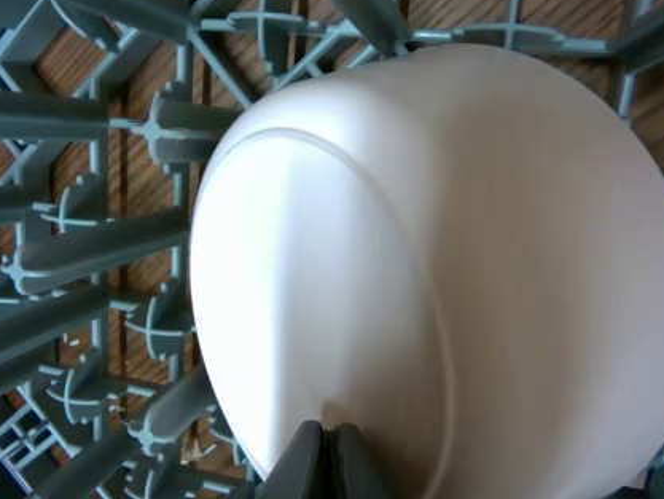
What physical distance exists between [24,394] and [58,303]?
0.068 meters

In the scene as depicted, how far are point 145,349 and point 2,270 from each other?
0.066m

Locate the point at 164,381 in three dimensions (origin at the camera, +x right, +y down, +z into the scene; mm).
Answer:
(-74, 59, 227)

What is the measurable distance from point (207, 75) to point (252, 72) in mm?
18

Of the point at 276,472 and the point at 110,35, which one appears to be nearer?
the point at 276,472

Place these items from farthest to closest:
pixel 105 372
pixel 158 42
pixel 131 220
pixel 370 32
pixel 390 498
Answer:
pixel 105 372 → pixel 158 42 → pixel 131 220 → pixel 370 32 → pixel 390 498

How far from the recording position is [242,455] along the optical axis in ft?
0.732

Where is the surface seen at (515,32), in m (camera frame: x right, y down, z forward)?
(0.056, -0.066, 0.158)

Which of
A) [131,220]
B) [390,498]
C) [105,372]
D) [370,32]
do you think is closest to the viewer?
[390,498]

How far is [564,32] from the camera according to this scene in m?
0.168

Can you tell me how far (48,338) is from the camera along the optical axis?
192 millimetres

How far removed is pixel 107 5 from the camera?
14.6cm

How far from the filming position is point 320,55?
179 mm

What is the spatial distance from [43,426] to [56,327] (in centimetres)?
7.4

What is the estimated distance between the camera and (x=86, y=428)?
0.239 m

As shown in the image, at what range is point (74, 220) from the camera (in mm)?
195

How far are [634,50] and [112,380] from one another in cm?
22.7

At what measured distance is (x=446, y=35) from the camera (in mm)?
164

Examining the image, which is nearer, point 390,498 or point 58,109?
point 390,498

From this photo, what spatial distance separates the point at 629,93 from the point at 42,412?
0.882 feet

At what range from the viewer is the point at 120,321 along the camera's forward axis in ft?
0.752

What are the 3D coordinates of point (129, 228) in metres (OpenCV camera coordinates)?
(-0.068, -0.007, 0.172)
